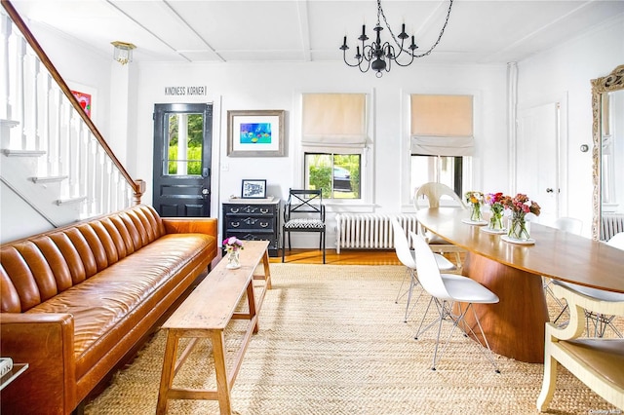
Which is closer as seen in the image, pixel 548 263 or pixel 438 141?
pixel 548 263

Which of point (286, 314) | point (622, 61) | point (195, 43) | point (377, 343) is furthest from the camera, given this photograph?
point (195, 43)

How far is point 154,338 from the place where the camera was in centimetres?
230

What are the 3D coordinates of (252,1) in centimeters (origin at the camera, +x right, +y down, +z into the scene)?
(-60, -205, 320)

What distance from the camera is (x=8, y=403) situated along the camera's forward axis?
127 cm

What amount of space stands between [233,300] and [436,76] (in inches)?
180

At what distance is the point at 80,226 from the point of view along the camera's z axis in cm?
244

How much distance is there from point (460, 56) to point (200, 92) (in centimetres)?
385

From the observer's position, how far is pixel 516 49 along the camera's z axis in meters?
4.28

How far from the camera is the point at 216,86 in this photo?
490cm

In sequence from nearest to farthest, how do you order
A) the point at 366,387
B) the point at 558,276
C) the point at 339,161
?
1. the point at 558,276
2. the point at 366,387
3. the point at 339,161

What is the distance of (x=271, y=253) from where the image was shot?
4480mm

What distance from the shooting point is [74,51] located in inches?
164

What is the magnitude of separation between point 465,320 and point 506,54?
3.91 m

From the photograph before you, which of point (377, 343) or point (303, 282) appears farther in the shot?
point (303, 282)

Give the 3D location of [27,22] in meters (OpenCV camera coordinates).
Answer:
(-3.15, -2.05, 3.56)

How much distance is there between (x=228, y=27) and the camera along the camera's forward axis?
3.76 meters

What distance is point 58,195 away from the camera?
2.44m

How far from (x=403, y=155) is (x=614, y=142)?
7.75 feet

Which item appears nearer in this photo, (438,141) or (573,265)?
(573,265)

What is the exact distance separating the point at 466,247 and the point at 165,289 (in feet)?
6.83

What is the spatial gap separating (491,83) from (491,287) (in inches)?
155

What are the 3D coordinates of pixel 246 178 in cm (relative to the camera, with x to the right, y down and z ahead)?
(-101, -44, 493)
